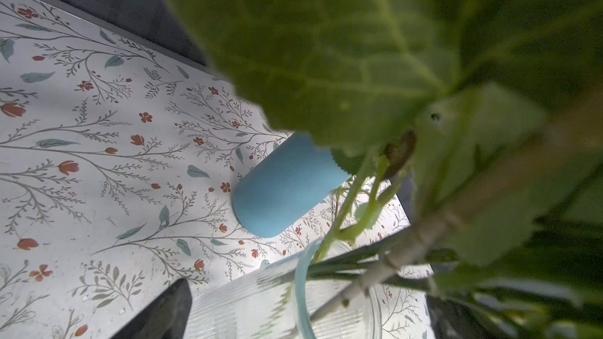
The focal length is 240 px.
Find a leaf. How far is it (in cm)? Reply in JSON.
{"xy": [33, 77], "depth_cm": 26.6}
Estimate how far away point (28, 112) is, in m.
0.247
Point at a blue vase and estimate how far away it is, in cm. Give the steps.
Location: (299, 174)
Edge pixels: (262, 160), (307, 212)
Apparent size = √((307 - 262)² + (212 - 160)²) = 69 px
Physical size ≈ 8.6 cm
Distance from the camera = focal length · physical size / apparent size = 240 · 8.6 / 69 = 29.9 cm
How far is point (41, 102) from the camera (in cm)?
25.9
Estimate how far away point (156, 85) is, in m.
0.372
